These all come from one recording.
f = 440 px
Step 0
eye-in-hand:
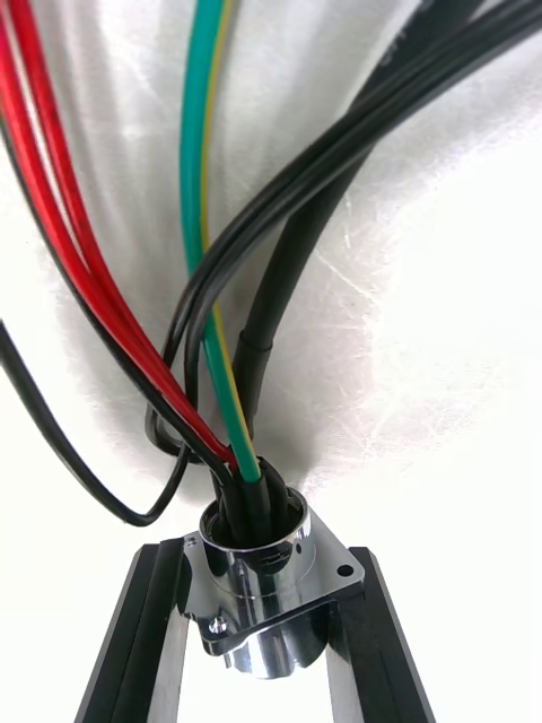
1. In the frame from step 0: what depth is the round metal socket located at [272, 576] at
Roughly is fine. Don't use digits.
ninety-eight millimetres
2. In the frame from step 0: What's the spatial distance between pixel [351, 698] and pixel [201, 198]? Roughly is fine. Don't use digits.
one hundred millimetres
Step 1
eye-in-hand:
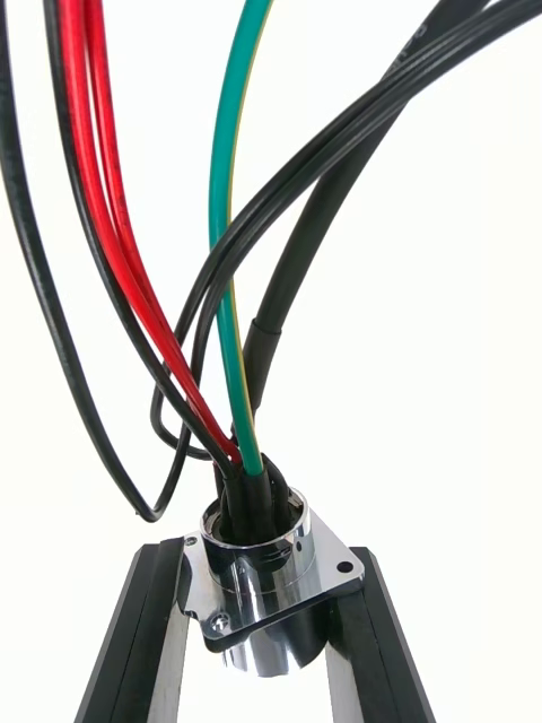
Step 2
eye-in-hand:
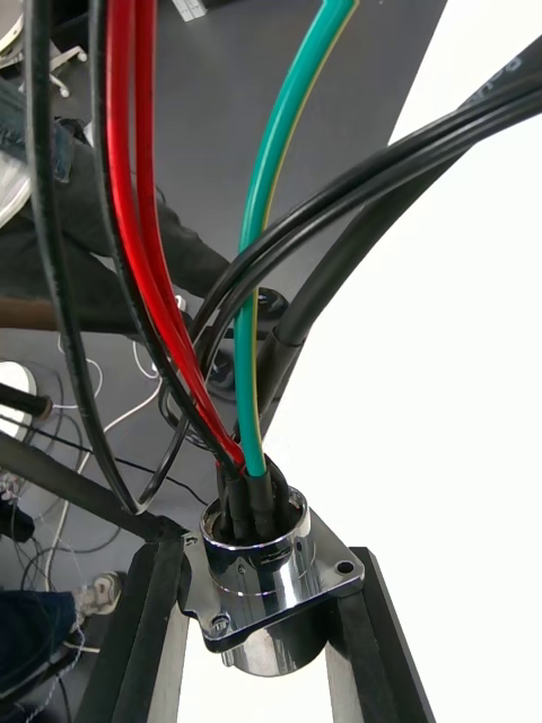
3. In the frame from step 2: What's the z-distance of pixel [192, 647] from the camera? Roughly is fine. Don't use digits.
four hundred forty-eight millimetres
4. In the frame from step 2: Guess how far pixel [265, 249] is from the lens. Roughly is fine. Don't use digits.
seventy-six millimetres
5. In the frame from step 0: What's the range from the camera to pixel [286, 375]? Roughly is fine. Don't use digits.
one hundred twenty-one millimetres
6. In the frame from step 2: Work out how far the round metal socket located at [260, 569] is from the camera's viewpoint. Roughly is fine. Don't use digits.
ninety-two millimetres
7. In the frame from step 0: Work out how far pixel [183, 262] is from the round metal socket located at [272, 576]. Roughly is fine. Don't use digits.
seventy-five millimetres
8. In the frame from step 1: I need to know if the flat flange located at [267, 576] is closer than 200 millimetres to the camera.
yes
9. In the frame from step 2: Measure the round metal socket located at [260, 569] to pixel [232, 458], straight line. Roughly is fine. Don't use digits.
twenty-four millimetres
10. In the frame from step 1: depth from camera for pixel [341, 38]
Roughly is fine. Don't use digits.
one hundred forty millimetres
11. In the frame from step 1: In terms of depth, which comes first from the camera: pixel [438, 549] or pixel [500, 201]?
pixel [500, 201]
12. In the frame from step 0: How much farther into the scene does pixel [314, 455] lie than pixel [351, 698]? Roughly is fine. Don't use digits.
fifty-eight millimetres
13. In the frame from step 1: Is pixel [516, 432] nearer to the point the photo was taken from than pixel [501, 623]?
yes
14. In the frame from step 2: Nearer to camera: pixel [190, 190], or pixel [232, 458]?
pixel [232, 458]
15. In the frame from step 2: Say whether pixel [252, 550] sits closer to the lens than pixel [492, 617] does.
yes
